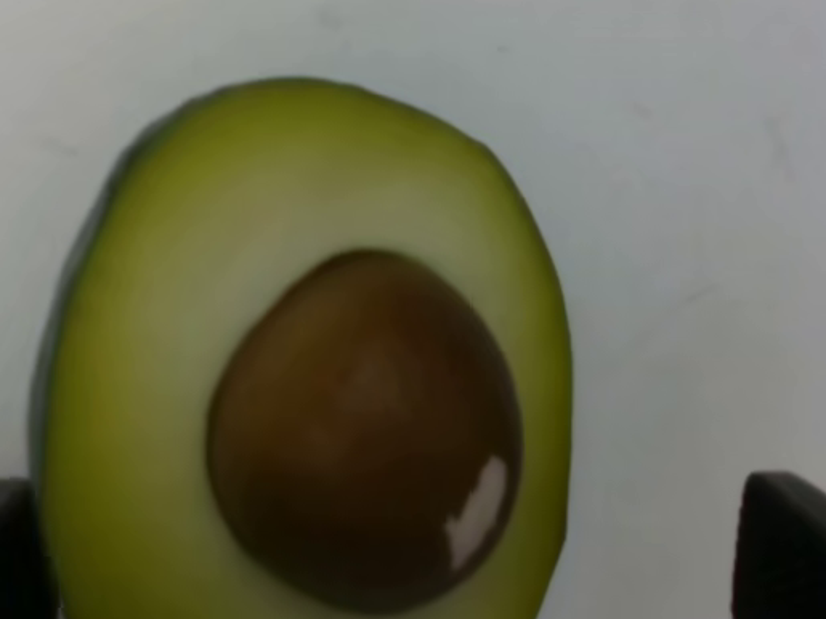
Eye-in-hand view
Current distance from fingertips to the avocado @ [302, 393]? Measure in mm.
The avocado @ [302, 393] is 37 millimetres away.
